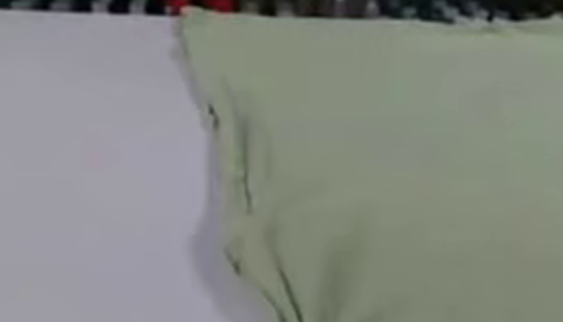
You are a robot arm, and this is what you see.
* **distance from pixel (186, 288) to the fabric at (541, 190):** 8.2 inches
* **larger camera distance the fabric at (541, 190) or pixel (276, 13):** Pixel (276, 13)
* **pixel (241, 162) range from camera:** 14.4 inches
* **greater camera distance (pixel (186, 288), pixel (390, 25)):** Pixel (390, 25)
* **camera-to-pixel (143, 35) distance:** 20.9 inches
